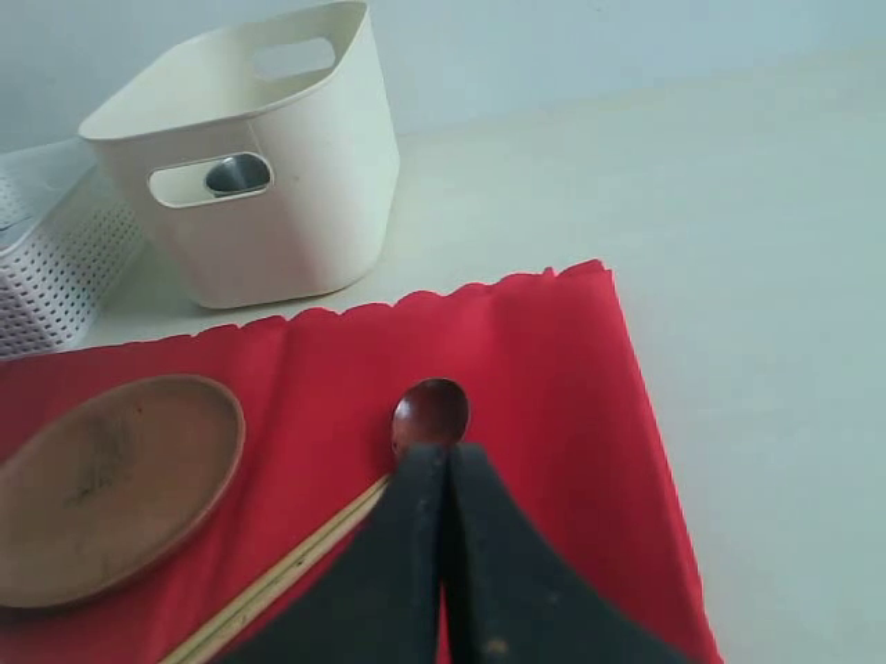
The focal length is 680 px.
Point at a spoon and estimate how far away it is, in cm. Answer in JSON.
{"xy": [432, 414], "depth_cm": 35.6}
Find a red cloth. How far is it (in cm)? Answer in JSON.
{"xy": [536, 345], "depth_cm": 38.5}
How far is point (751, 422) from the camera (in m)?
0.322
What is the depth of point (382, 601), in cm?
7.1
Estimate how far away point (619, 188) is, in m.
0.518
